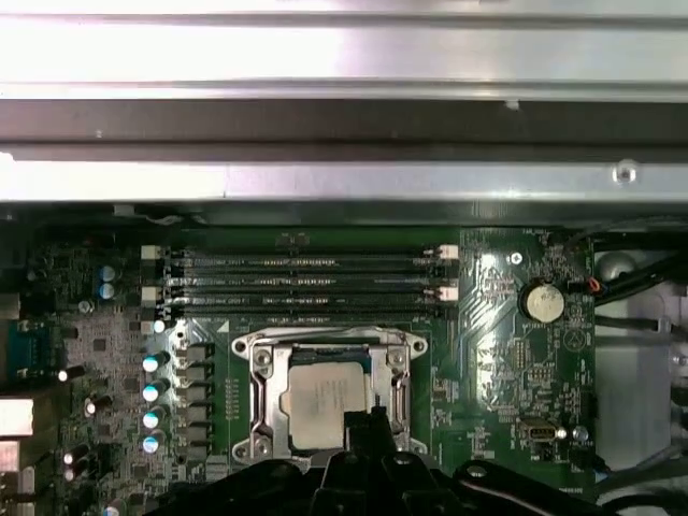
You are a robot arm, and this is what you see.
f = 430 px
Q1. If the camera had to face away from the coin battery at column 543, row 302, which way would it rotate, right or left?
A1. left

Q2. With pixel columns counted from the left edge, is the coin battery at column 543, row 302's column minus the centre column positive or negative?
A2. positive

